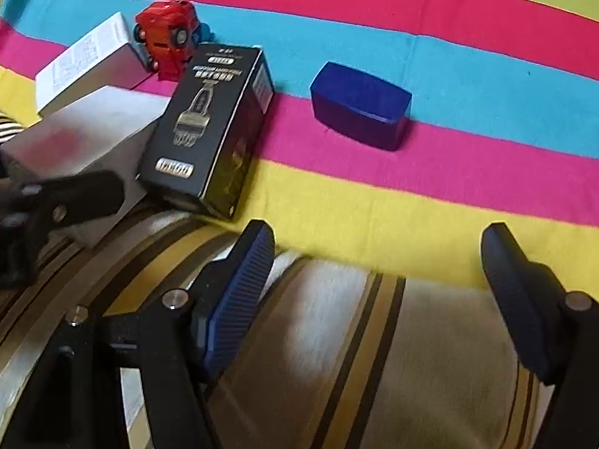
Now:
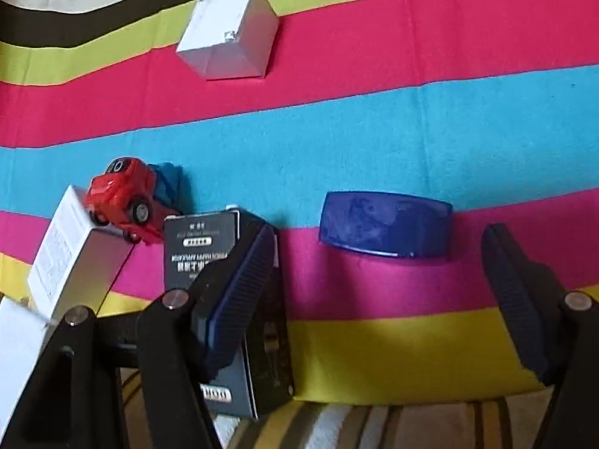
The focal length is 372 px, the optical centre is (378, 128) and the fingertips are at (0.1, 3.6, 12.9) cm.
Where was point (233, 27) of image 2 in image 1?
out of view
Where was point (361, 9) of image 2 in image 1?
out of view
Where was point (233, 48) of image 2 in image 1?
out of view
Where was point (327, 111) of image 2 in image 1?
[343, 30]
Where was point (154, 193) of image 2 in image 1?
[193, 33]
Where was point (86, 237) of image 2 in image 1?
[118, 48]
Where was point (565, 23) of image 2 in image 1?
[539, 35]
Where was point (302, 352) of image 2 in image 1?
[255, 182]
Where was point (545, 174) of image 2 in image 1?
[485, 120]
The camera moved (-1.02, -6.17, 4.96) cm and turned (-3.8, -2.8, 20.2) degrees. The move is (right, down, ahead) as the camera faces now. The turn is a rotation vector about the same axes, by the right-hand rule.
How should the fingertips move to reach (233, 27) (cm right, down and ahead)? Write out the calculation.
In image 1: out of view, so can't triangulate
Depth by eye ≈ 17.7 cm
Right of the camera ≈ -7.5 cm
Down from the camera ≈ -5.2 cm
From the fingertips = (right, down, depth) - fingertips = (-7.5, -5.2, 17.7) - (0.1, 3.6, 12.9) = (-7.6, -8.8, 4.8) cm
Between the fingers? no
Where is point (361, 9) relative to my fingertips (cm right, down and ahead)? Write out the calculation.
In image 1: out of view, so can't triangulate
Depth by eye ≈ 21.2 cm
Right of the camera ≈ -1.0 cm
Down from the camera ≈ -7.0 cm
From the fingertips = (right, down, depth) - fingertips = (-1.0, -7.0, 21.2) - (0.1, 3.6, 12.9) = (-1.1, -10.6, 8.3) cm
Between the fingers? no
